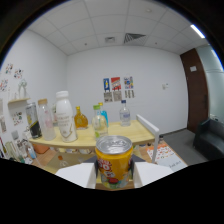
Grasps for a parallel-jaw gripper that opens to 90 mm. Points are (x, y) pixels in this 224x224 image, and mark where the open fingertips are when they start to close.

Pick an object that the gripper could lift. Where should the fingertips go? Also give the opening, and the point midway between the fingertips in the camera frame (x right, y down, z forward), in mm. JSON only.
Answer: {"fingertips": [[57, 163], [66, 159]], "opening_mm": 45, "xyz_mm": [-189, 184, 250]}

